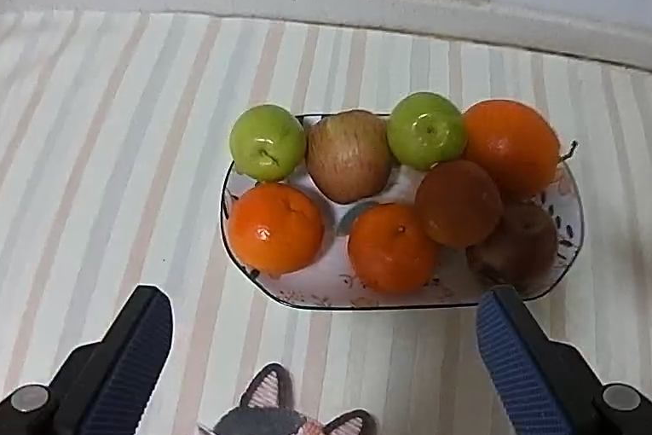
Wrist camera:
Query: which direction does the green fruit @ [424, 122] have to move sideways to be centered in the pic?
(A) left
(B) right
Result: (A) left
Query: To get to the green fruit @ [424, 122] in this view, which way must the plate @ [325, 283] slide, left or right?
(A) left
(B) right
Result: (B) right
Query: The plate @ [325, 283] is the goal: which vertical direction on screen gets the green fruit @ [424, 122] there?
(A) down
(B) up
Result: (A) down
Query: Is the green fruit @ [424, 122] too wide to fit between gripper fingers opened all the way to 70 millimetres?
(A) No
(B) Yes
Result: (A) No
